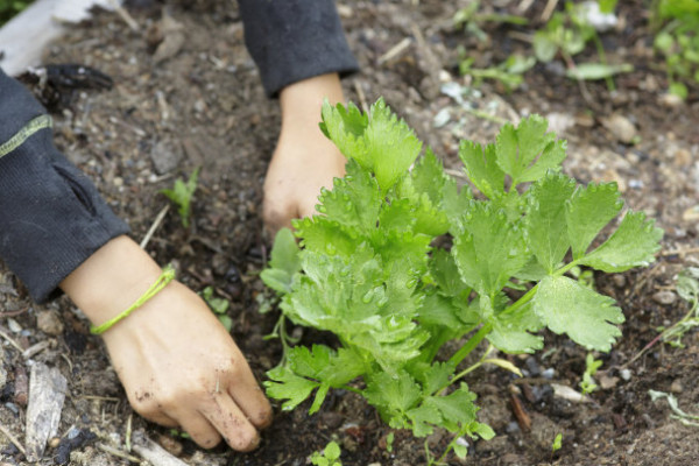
closer to camera (the green bracelet vs the green leaf with water droplet at pixel 549,219) = The green leaf with water droplet
the small sprout at pixel 183,196 observed depth = 68.8 centimeters
the spot at pixel 634,197 depth (from camera) = 71.9 centimeters
distance from camera to the spot at pixel 550,385 = 63.3 centimeters
3D dist the green leaf with water droplet at pixel 549,219 to the small sprout at pixel 183,196 = 26.6 centimeters
